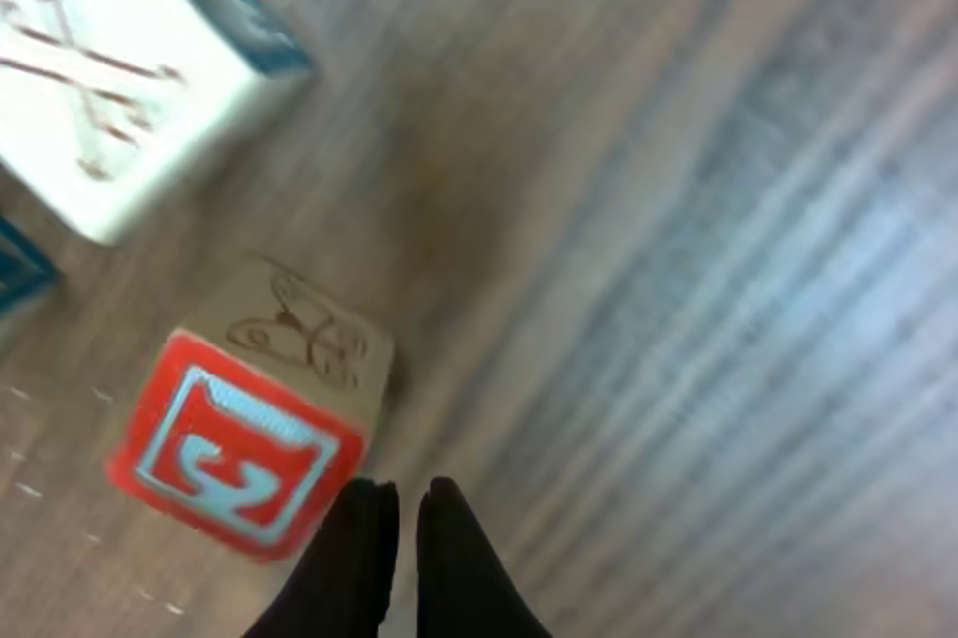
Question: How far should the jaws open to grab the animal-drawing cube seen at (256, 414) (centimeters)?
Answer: 3.0 cm

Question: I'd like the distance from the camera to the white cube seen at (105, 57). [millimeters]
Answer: 68 mm

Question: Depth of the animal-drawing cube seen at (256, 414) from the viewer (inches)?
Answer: 3.3 in

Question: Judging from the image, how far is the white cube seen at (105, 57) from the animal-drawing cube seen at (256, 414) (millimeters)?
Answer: 47 mm

